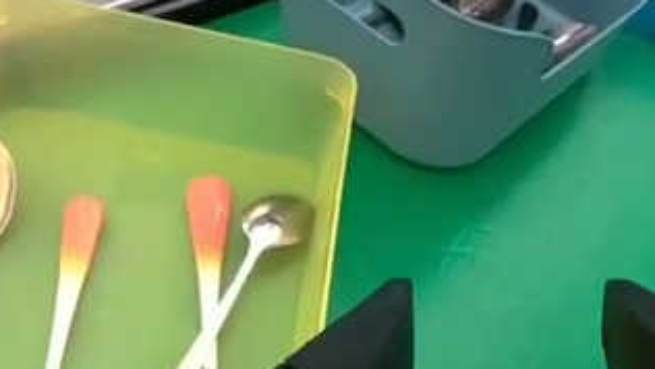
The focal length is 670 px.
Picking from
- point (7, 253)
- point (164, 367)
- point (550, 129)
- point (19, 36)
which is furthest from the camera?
point (550, 129)

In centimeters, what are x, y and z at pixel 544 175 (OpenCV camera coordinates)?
(13.9, -0.6, 41.6)

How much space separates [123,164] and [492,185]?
20.6 centimetres

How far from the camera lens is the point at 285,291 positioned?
32.9 centimetres

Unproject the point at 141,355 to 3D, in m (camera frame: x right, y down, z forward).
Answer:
(-0.076, 0.072, 0.298)

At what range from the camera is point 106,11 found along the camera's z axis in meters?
0.342

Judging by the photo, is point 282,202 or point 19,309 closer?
point 19,309

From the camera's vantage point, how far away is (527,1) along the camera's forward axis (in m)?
0.527

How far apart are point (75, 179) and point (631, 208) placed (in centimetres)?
32.2

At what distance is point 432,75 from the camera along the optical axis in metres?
0.339

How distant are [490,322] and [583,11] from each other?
0.286 meters

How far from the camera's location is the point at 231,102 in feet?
1.204

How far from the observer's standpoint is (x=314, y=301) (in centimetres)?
28.9

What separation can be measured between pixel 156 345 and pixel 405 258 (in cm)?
12.8

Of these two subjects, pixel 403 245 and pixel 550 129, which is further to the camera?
pixel 550 129

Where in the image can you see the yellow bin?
(318, 71)

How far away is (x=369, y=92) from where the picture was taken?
0.376m

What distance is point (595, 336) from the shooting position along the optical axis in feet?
1.108
